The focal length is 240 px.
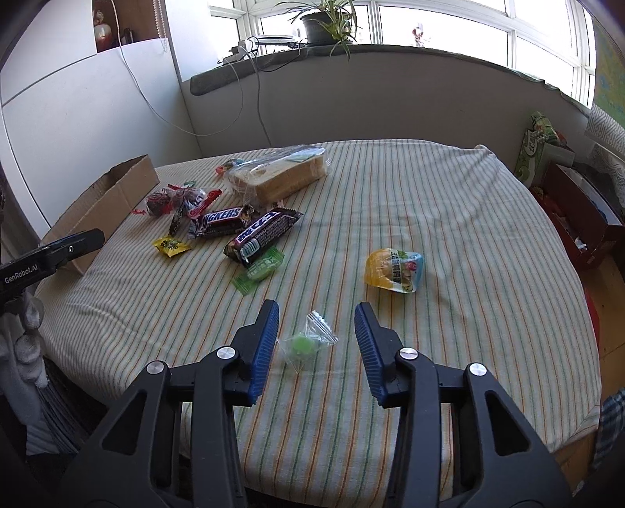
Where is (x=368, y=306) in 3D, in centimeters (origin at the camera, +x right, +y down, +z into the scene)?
(2.6, 2.8, 10.8)

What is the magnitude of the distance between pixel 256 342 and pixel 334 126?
71.1cm

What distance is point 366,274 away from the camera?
0.174 metres

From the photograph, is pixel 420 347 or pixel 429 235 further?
pixel 429 235

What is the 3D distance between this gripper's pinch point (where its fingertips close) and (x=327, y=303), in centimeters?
4.0

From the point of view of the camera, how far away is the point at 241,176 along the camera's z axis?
0.846 feet

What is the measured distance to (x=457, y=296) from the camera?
0.505 feet

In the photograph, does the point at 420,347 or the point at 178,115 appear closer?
the point at 420,347

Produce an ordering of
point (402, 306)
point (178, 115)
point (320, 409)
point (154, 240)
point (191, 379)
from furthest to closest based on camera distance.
point (178, 115) > point (154, 240) > point (402, 306) > point (320, 409) > point (191, 379)

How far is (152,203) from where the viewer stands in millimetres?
283

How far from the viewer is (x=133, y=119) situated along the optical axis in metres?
0.473

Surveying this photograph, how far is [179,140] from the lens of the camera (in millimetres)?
690

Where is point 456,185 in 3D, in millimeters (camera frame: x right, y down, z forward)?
(177, -77, 255)

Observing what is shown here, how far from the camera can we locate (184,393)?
0.200 ft

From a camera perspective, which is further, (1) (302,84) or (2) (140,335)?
(1) (302,84)

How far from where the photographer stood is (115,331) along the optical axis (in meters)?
0.164

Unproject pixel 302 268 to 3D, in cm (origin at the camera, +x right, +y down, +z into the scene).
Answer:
(-0.9, 1.8, 19.4)

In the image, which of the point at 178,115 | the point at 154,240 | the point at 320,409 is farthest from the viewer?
the point at 178,115

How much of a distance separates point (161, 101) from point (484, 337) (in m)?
0.918

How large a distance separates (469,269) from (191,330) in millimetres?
229

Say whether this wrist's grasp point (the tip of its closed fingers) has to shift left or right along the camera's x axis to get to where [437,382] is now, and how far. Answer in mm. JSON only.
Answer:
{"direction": "right", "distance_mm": 38}

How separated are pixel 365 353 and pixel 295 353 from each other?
61 millimetres

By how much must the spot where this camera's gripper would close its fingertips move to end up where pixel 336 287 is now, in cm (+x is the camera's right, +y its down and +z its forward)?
(1.6, -0.6, 4.7)

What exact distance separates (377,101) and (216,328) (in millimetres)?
690

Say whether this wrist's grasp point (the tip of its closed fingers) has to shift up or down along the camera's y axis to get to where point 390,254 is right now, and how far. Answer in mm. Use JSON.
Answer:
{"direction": "up", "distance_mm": 30}

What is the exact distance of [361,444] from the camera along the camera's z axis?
3.82 inches

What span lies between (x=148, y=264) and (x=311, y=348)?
0.211m
